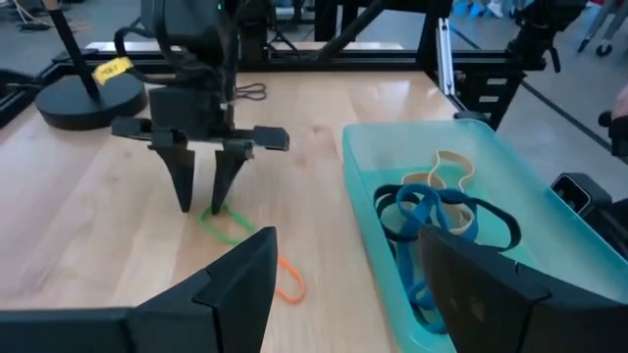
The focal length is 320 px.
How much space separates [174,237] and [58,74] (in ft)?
1.574

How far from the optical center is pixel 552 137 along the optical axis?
74.52 inches

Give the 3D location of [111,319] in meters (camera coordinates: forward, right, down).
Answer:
(0.035, -0.023, 0.015)

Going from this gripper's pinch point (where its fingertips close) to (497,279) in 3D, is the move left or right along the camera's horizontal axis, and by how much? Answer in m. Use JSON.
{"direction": "right", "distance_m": 0.028}

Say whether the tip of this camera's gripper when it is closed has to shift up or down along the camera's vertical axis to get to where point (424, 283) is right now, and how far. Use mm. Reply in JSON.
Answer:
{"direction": "down", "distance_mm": 69}

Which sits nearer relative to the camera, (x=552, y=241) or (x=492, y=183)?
(x=552, y=241)

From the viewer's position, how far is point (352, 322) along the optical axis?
0.870 feet

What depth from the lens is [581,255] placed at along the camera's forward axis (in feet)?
0.904

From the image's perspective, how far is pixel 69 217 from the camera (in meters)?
0.336

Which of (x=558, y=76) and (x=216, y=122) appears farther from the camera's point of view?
(x=558, y=76)

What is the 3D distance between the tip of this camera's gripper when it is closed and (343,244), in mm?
221

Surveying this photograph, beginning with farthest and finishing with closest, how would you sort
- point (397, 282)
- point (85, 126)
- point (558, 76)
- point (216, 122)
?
point (558, 76) → point (85, 126) → point (216, 122) → point (397, 282)

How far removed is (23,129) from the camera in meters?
0.453

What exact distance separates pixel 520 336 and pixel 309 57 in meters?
0.645

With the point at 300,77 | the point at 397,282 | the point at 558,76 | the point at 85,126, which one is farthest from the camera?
the point at 558,76

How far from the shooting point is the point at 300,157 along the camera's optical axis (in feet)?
1.409

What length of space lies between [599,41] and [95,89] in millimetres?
4140

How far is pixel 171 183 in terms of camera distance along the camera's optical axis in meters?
0.381

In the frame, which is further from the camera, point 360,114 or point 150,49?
point 150,49

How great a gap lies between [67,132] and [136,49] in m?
0.292

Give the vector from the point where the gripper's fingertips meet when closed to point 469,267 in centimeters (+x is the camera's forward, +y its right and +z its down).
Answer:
(-3.3, 2.7, 0.2)

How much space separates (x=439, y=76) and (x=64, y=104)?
63.6 centimetres

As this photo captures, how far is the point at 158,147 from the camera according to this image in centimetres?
30.6

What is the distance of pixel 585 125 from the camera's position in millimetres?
2011

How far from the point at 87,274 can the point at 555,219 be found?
1.450ft

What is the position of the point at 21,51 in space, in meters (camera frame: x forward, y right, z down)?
(2.600, -2.436, -1.059)

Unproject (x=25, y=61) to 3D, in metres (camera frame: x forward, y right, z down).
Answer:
(2.463, -2.278, -0.927)
